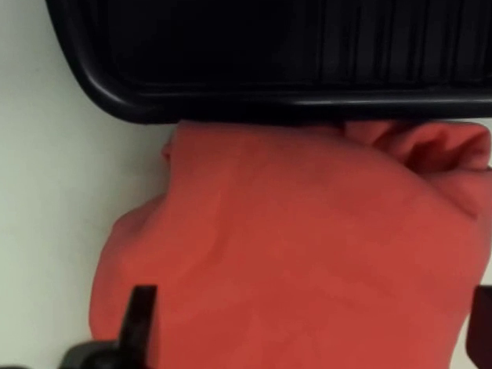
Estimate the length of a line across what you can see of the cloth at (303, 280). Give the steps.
Actual size ≈ 17.4 cm
Edge pixels: (94, 280), (479, 280)
Size in the image = 479 - 94 = 385 px
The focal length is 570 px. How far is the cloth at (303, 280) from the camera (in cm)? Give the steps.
Depth = focal length * actual size / size in the image = 570 * 17.4 / 385 = 25.8 cm
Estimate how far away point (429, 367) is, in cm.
27.7
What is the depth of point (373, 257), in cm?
25.0
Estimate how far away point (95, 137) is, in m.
0.299
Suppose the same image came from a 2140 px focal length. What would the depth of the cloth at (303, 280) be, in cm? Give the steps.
Depth = focal length * actual size / size in the image = 2140 * 17.4 / 385 = 96.7 cm
